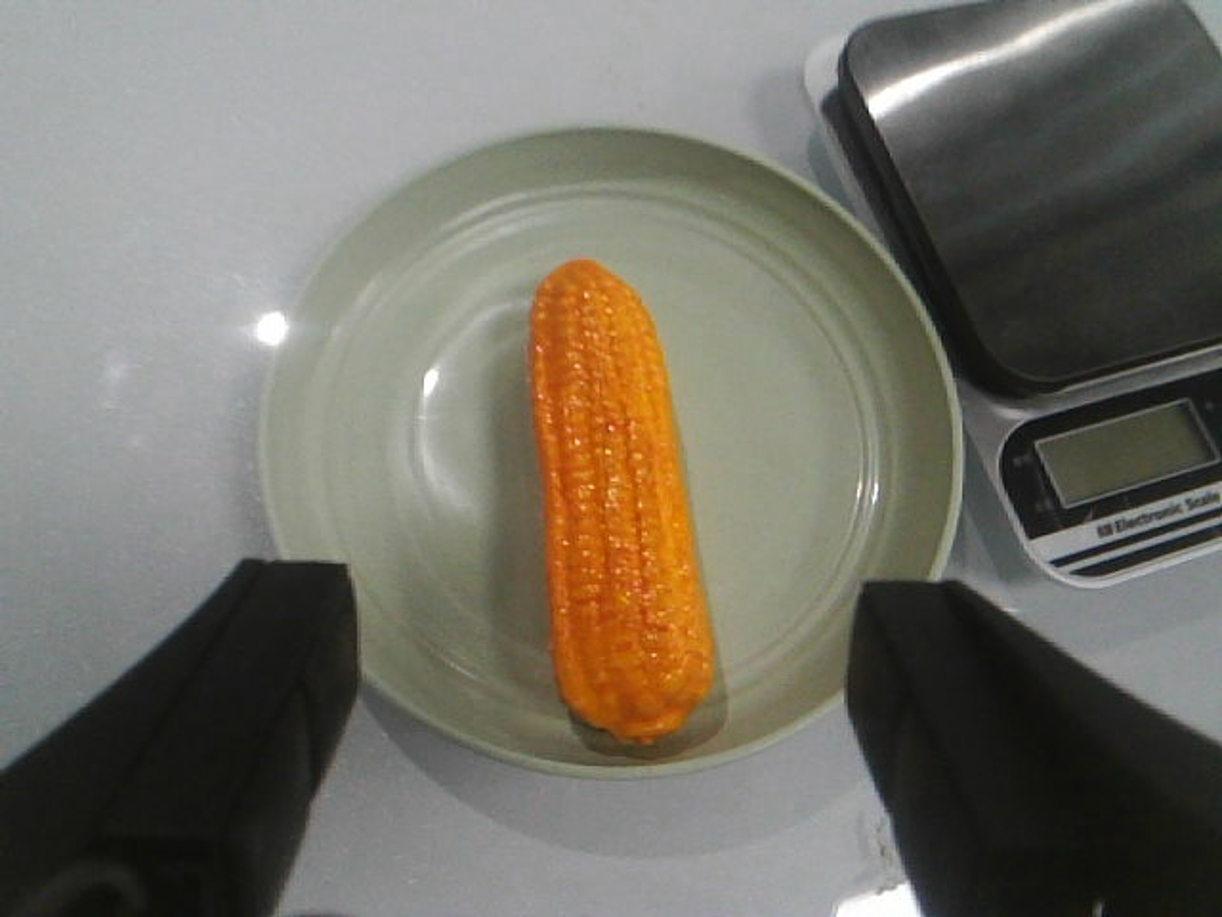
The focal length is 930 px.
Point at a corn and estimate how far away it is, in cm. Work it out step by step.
Location: (625, 593)
Edges: (603, 266), (640, 742)
Size in pixels = sqrt((640 - 603)^2 + (742 - 266)^2) = 477 px
Real size ≈ 13.0 cm
Distance from the camera = focal length * real size / size in pixels = 930 * 13.0 / 477 = 25.3 cm
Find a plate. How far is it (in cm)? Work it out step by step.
Location: (816, 405)
Edges: (428, 172), (800, 723)
Size in pixels = sqrt((800 - 428)^2 + (723 - 172)^2) = 665 px
Real size ≈ 19.3 cm
Distance from the camera = focal length * real size / size in pixels = 930 * 19.3 / 665 = 27.0 cm
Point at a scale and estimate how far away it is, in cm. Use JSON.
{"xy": [1028, 144], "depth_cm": 30.2}
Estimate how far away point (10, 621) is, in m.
0.26
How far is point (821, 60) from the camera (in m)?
0.33
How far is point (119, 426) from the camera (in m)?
0.28
